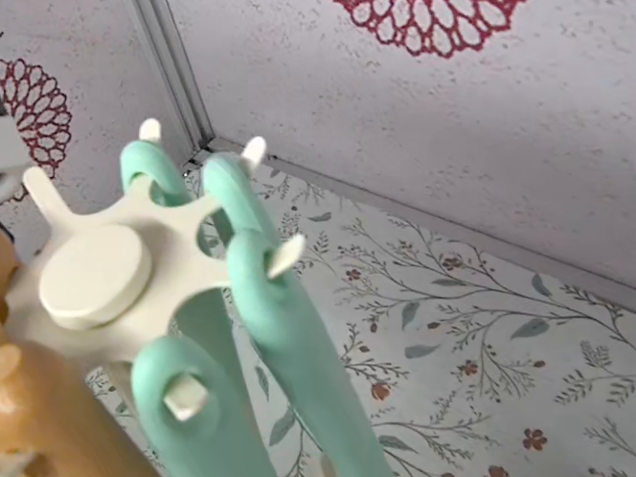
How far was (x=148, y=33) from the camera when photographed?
0.83m

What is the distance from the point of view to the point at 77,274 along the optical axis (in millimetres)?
145

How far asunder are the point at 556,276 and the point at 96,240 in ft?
1.84

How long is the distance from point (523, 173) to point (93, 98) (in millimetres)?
522

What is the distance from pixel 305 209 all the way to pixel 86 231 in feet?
2.04

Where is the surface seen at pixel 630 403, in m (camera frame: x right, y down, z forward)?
(0.221, 0.111, 0.552)

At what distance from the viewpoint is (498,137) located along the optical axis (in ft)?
2.08

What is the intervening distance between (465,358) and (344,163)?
27.8cm

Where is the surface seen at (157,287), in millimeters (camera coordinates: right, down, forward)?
(-37, 10, 144)

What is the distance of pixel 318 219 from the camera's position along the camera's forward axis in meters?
0.76

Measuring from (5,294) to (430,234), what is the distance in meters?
0.58

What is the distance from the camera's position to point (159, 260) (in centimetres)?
14.9

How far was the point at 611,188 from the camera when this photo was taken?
600mm

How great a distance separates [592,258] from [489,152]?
0.414 feet

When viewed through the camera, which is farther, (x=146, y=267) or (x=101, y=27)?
(x=101, y=27)

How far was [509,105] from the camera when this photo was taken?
1.981ft

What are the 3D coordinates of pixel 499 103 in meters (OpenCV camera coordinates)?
(0.151, -0.114, 0.609)

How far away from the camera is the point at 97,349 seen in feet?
0.46

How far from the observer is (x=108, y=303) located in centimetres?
13.8
